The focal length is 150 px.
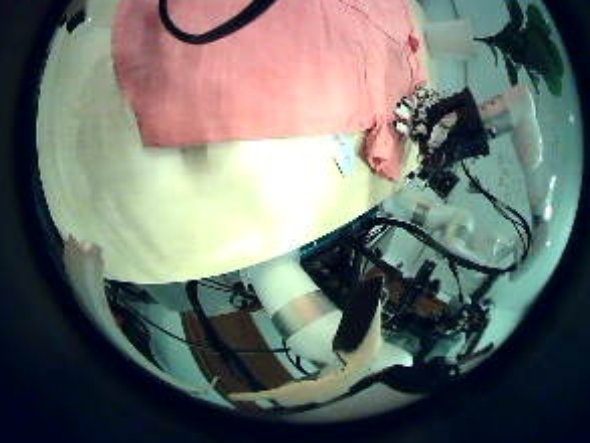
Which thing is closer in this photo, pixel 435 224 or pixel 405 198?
pixel 435 224

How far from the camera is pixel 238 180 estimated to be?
162 mm

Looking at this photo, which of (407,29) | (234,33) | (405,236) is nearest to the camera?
(234,33)

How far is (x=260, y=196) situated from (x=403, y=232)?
5.167 feet

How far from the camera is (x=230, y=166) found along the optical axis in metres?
0.147

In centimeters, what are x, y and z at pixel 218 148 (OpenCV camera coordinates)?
(-7.7, -6.4, 13.0)

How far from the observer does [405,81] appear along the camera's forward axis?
196 millimetres

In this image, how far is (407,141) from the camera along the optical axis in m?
0.337

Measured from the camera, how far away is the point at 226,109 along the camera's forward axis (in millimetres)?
108

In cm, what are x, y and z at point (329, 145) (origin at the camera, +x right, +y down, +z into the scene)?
(4.9, -10.4, 19.5)

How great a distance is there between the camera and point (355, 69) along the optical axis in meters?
0.132

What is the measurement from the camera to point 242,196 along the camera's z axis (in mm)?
176

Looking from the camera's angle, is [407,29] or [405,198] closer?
[407,29]

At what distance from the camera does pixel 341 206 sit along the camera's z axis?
292mm

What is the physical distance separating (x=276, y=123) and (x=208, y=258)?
0.656ft

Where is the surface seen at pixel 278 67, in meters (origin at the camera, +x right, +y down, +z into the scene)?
(-0.021, -0.149, 0.098)

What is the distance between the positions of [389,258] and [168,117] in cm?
199.0

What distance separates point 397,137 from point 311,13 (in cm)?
32.3

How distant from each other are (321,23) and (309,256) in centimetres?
48.0

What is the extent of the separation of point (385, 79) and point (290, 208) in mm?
299

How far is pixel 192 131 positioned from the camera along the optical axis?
0.351ft

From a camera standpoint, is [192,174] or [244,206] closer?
[192,174]

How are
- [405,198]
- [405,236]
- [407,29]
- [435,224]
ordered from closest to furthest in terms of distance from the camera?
[407,29]
[435,224]
[405,198]
[405,236]
